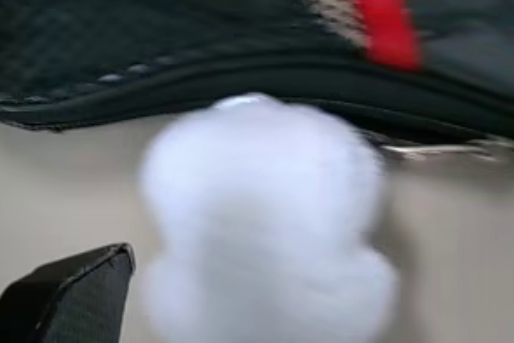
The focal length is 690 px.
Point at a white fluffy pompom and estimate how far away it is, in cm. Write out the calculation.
Location: (272, 289)
Endpoints: (162, 255), (372, 229)
Span in the image = √((372 − 162)² + (255 − 229)²) = 212 px
Real span ≈ 5.1 cm
Distance = focal length × real span ÷ span in the image = 690 × 5.1 ÷ 212 = 16.6 cm
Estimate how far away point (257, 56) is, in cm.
17.2
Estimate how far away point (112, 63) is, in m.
0.173
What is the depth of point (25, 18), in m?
0.174
